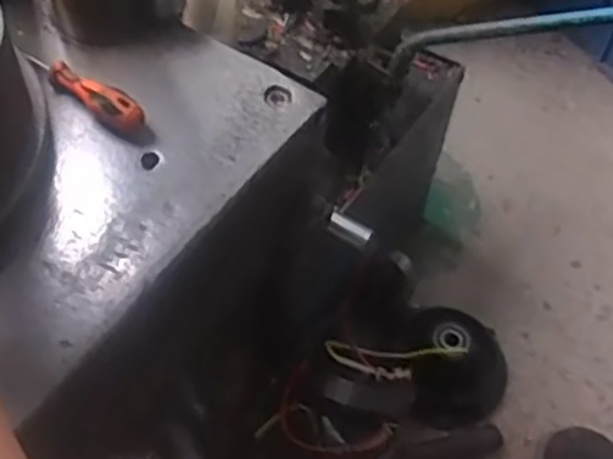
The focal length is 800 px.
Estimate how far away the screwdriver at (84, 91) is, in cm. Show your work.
Opposite edges: (21, 50), (129, 135)
Physical span parallel to the image plane ≈ 9.4 cm
Span in pixels = √((129 − 21)² + (135 − 50)²) = 137 px
Depth = focal length × physical span / span in pixels = 800 × 9.4 / 137 = 54.9 cm
